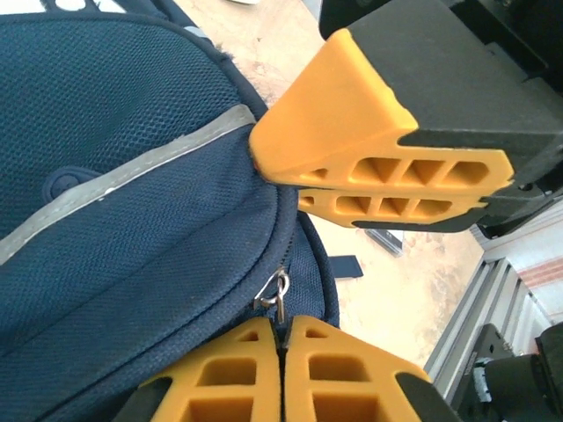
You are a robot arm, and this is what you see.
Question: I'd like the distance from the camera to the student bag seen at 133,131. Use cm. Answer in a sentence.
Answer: The depth of the student bag seen at 133,131 is 10.3 cm.

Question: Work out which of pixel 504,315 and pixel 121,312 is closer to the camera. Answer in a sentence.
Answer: Between pixel 121,312 and pixel 504,315, the nearer to the camera turns out to be pixel 121,312.

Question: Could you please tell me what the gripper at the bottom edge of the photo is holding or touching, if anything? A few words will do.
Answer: A metal zipper pull

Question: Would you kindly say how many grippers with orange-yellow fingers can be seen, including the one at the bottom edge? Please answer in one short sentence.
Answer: There are two grippers with orange-yellow fingers.

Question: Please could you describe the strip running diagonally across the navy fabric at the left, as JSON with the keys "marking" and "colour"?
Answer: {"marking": "stripe", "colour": "grey"}

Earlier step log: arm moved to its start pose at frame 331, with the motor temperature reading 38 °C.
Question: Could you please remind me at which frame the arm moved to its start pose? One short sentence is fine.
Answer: The arm moved to its start pose at frame 331.

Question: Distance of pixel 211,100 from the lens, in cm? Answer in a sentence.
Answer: From the lens, pixel 211,100 is about 10.9 cm away.

